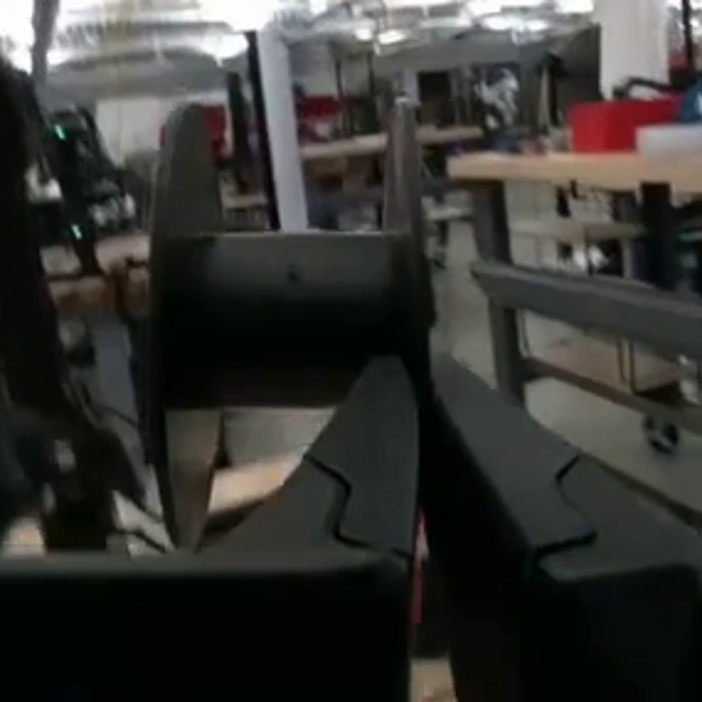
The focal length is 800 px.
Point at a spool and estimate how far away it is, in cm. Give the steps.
Pixel: (279, 306)
Edge pixels: (150, 326), (428, 333)
Size in pixels = √((428 - 150)² + (333 - 326)²) = 278 px
Actual size ≈ 3.9 cm
Distance from the camera = focal length · actual size / size in pixels = 800 · 3.9 / 278 = 11.2 cm
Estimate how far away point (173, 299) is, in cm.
11.6
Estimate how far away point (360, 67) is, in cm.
574.1
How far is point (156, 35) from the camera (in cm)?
525.8
